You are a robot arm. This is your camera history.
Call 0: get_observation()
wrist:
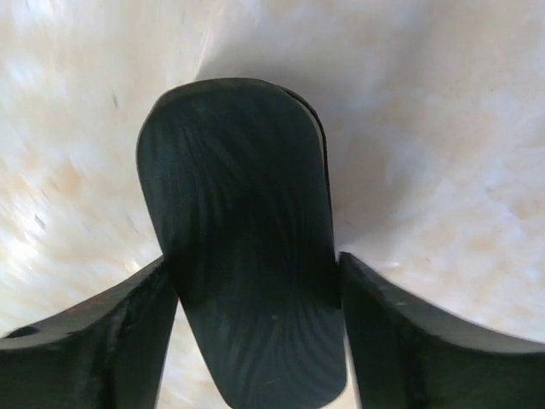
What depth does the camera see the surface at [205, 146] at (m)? 0.114 metres
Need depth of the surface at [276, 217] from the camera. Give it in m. 0.123 metres
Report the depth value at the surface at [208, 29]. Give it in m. 0.121 metres
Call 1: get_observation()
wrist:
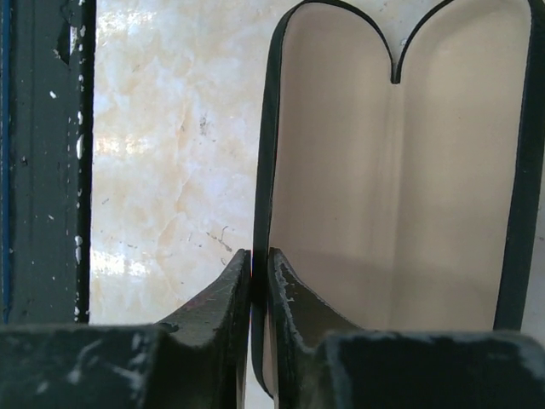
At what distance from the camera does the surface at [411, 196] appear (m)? 0.163 metres
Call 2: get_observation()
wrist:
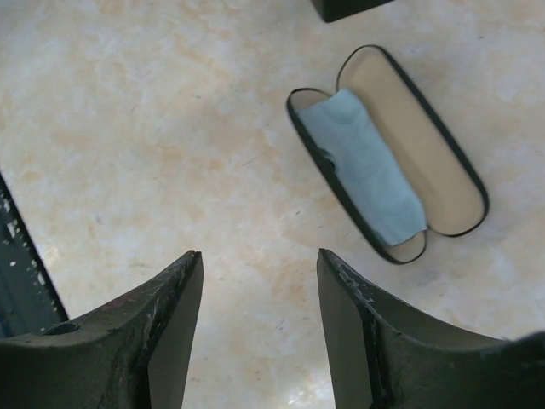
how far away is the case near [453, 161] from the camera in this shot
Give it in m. 0.266 metres
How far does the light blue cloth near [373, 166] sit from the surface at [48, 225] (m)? 0.332 metres
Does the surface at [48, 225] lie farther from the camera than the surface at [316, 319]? yes
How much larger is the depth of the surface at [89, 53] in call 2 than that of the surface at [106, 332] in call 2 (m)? 0.326 metres
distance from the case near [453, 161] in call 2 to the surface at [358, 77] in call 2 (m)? 0.103 metres
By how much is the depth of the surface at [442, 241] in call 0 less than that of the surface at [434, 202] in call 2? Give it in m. 0.145 metres
